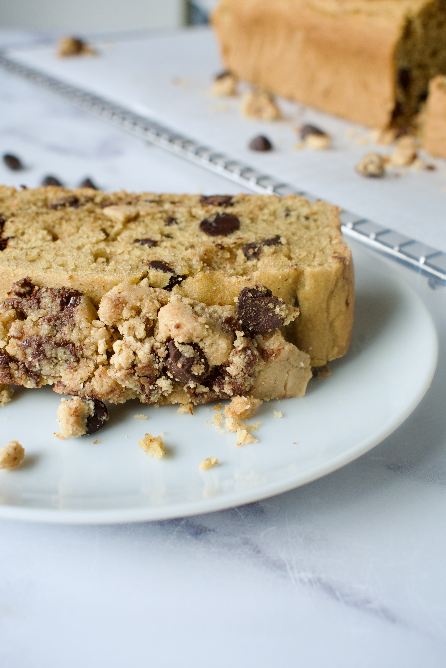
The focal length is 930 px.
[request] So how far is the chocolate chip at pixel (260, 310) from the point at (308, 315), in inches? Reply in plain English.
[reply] distance from the chocolate chip at pixel (260, 310) to the point at (308, 315) is roughly 0.6 inches
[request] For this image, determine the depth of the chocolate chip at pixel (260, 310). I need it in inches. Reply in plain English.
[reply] The estimated depth of the chocolate chip at pixel (260, 310) from the camera is 7.5 inches.
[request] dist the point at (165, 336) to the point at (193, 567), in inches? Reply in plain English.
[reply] The point at (165, 336) and the point at (193, 567) sit about 1.8 inches from each other.
